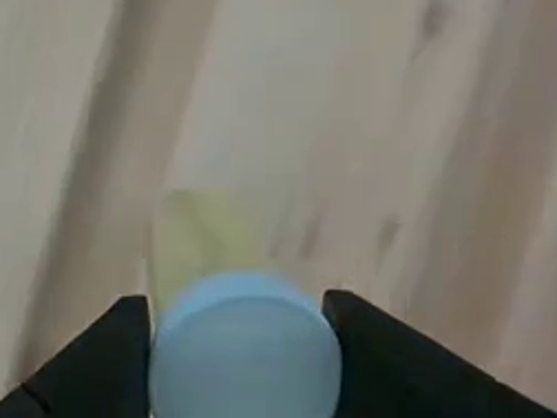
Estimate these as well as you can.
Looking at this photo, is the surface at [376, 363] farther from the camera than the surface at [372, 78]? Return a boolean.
False

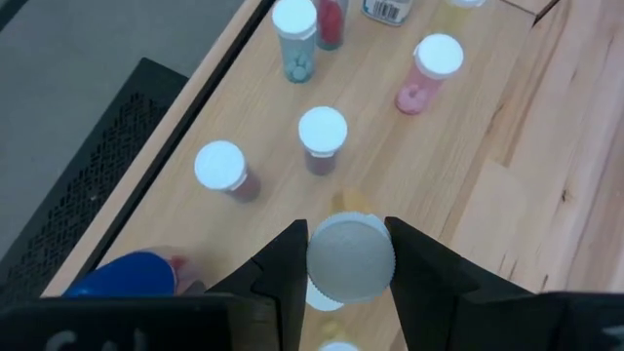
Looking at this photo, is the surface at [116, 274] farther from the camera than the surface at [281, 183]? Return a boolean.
False

